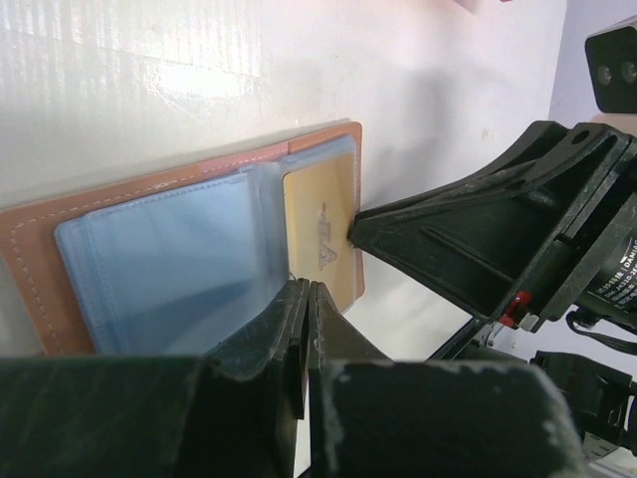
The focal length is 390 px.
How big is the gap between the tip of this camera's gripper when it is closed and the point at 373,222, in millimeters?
63

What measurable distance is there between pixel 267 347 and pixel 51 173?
0.256ft

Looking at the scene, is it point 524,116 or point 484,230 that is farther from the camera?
point 524,116

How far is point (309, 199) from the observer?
17.0 cm

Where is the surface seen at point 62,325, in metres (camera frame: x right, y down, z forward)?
(-0.075, 0.024, 0.112)

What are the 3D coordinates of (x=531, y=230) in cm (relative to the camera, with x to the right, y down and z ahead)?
(9.9, -0.6, 18.3)

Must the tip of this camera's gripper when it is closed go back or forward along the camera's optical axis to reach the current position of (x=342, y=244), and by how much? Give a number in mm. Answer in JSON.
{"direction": "forward", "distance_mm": 55}

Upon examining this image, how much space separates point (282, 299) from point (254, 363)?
1.80 inches

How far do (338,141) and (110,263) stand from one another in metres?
0.12

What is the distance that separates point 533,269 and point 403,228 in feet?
0.21

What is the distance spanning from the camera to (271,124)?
0.16 meters

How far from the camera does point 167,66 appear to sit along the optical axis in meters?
0.12

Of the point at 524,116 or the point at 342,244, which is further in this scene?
the point at 524,116

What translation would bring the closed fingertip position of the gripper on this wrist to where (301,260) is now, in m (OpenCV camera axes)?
(-0.005, -0.008, 0.022)

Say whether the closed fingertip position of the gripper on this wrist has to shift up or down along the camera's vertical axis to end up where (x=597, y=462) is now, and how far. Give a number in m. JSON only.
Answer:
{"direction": "down", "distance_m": 0.175}

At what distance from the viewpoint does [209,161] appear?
0.467 feet

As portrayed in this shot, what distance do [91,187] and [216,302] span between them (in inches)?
2.40

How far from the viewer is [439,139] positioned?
0.29 metres

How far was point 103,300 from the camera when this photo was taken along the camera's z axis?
0.12m

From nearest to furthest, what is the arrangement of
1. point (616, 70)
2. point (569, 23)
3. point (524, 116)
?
point (616, 70) < point (524, 116) < point (569, 23)

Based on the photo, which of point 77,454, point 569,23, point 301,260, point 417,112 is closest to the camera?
point 77,454

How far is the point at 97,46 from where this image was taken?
10.8cm

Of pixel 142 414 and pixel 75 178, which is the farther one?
pixel 75 178

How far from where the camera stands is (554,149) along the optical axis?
180 millimetres

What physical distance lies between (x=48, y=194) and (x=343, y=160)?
12.6cm

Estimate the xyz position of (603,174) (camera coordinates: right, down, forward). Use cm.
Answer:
(12.1, -2.9, 16.6)

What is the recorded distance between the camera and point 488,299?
0.635 ft
